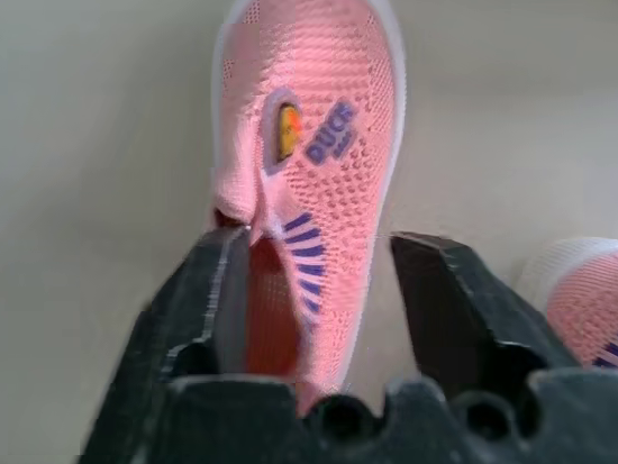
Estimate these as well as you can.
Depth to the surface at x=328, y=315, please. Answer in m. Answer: 0.144 m
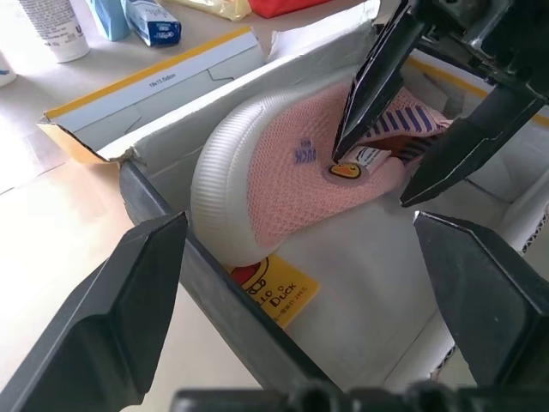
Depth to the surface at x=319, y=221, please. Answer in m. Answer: 0.202 m
